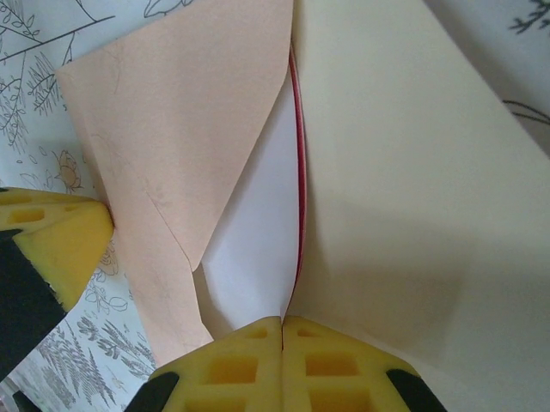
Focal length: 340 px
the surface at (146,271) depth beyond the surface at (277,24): 6.9 cm
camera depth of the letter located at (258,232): 9.5 cm
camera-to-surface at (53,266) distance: 11.1 cm
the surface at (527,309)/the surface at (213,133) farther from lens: the surface at (213,133)
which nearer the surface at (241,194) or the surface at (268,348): the surface at (268,348)
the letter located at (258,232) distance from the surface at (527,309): 6.3 cm
